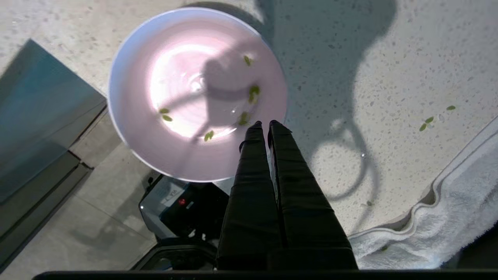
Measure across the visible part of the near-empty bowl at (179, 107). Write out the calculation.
Physical span ≈ 11.6 cm
Edge pixels: (135, 155), (253, 28)
Span in pixels = sqrt((253 - 135)^2 + (155 - 28)^2) = 173 px
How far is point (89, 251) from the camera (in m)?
1.352
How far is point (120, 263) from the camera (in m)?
1.413
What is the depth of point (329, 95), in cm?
22.3
